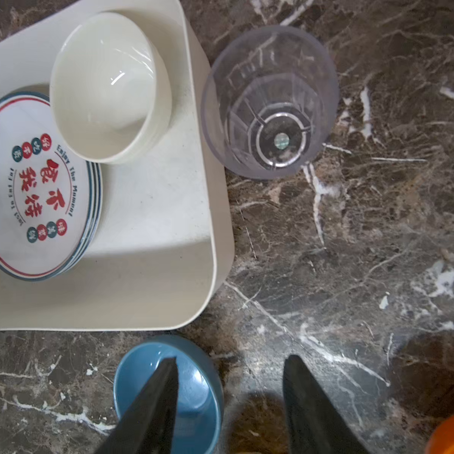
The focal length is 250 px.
(1) Say the white plate located at (30,188) is blown leftward. Does it drift toward the edge or the middle of the image?
Solution: the edge
(2) Would the bowl located at (108,79) get closer to the centre if the camera's view shifted left?
Solution: yes
